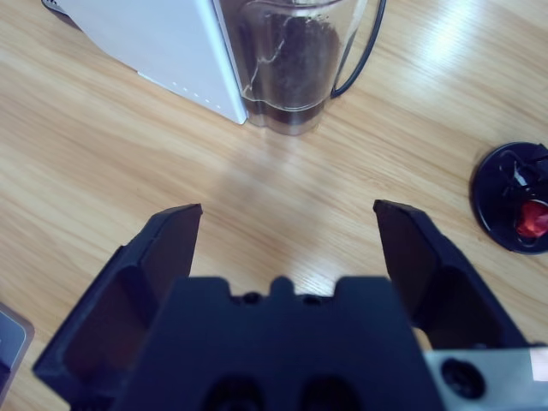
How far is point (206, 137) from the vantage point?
0.253 meters

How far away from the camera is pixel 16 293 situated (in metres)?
0.237

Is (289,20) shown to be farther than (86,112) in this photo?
No

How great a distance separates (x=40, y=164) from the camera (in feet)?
0.821

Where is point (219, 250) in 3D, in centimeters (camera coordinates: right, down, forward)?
(-5.8, 3.1, 24.2)

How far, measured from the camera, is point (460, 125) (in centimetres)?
25.4

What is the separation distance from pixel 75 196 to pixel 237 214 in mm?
160

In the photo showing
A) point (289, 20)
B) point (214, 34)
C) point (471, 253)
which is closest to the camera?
point (289, 20)

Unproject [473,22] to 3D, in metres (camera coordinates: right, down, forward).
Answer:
(0.208, -0.210, 0.265)

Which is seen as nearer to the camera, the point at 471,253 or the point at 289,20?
the point at 289,20

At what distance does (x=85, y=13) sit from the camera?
0.624ft

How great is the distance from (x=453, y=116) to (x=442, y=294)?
25.2cm

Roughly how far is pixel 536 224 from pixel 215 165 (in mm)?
285

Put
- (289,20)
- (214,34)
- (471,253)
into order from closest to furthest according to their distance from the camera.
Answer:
(289,20), (214,34), (471,253)

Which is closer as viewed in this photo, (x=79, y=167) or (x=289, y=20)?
(x=289, y=20)

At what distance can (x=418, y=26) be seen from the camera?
0.264m

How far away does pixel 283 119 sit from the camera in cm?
22.2

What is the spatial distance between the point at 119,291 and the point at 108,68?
0.293m

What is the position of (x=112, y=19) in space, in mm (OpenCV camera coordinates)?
(-122, -143, 179)

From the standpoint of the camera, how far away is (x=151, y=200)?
0.247 m

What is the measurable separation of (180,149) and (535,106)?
0.368 metres

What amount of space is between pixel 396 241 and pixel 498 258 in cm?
21.6

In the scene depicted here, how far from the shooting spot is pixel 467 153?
25.1 centimetres
